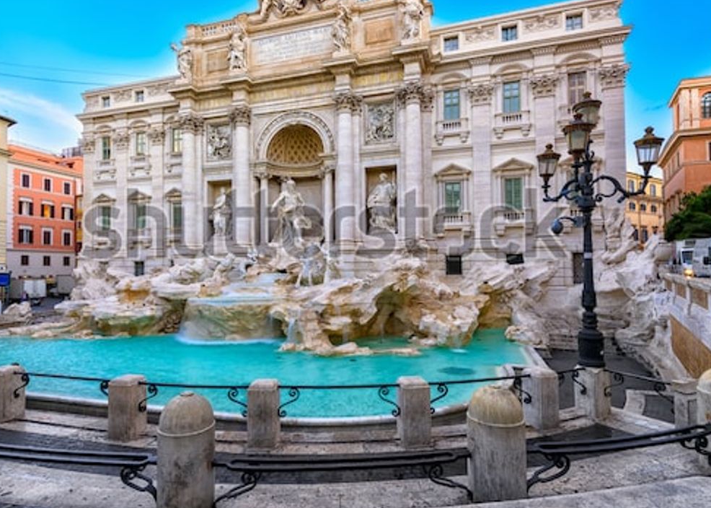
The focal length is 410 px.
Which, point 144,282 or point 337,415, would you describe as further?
point 144,282

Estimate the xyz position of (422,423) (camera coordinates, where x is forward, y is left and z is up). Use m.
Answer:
(5.05, -0.78, -1.99)

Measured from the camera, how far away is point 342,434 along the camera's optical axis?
18.2 ft

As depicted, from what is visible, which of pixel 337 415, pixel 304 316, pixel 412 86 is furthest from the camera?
pixel 412 86

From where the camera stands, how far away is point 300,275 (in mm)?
17019

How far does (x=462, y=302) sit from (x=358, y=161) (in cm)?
918

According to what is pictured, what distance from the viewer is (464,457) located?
328 cm

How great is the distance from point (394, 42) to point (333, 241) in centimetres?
1054

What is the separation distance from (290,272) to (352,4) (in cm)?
1438

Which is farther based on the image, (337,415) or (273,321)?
(273,321)

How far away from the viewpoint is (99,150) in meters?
26.4

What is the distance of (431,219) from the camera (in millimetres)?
20493

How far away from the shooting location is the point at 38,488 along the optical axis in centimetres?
352

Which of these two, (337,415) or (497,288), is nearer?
(337,415)

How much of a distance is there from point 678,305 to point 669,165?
26.0 m

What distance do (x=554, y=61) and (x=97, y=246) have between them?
91.5ft

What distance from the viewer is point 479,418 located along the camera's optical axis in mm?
3358

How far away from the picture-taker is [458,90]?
67.6 ft

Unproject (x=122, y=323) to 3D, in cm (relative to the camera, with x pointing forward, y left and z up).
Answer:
(1459, 854, -253)

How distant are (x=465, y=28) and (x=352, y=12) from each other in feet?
19.0

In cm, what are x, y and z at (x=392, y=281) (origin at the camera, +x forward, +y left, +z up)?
(1440, -124, -93)

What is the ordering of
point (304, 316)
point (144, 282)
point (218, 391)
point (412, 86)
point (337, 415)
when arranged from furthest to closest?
point (412, 86), point (144, 282), point (304, 316), point (218, 391), point (337, 415)

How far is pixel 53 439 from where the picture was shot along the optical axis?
5167 millimetres
